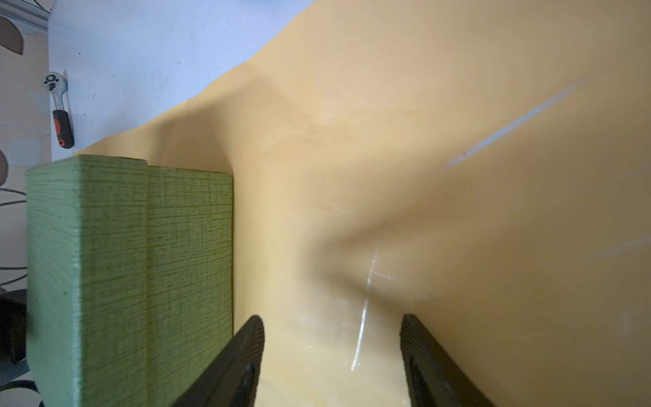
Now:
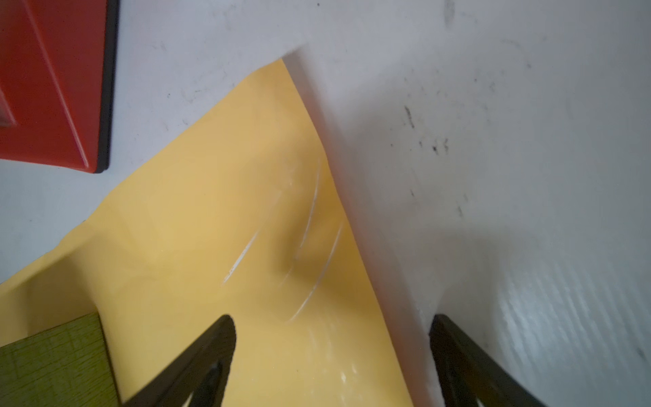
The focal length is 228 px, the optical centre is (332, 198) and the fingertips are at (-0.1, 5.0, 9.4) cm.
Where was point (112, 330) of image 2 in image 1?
[246, 197]
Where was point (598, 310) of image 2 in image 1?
out of view
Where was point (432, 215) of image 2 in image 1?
out of view
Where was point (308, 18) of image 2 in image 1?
out of view
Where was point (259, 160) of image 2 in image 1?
out of view
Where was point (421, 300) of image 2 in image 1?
out of view
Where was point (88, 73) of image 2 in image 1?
out of view
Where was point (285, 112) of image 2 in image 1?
out of view
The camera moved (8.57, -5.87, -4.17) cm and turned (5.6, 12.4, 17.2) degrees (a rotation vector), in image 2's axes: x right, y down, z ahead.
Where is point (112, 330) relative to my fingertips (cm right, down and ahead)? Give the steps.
Match in image 1: (246, 197)
Lens distortion: small
Without the rotation = (246, 197) rotated by (-5.6, -12.4, -17.2) degrees = (191, 257)
Disparity in x = 191 − 112 = 79 px
Pixels from centre = 191 − 332 = -141 px
Depth = (focal length × move right − pixels from centre × move ahead) / disparity = (228 × 8.57 − (-141) × (-4.17)) / 79 = (1953.96 − 587.97) / 79 = 1365.99 / 79 = 17.3 cm
Right of the camera ≈ -16.9 cm
Down from the camera ≈ 9.5 cm
From the fingertips = (right, down, depth) − fingertips = (-16.9, 9.5, 17.3) − (-0.1, 5.0, 9.4) = (-16.8, 4.5, 7.9) cm
Between the fingers? no
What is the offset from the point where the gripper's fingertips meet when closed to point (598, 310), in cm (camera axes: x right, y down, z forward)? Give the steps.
Match in image 1: out of view, so can't triangulate
Estimated depth ≈ 8.0 cm
Right of the camera ≈ 9.4 cm
Down from the camera ≈ 3.7 cm
From the fingertips = (right, down, depth) − fingertips = (9.4, 3.7, 8.0) − (-0.1, 5.0, 9.4) = (9.5, -1.3, -1.4) cm
Between the fingers? no
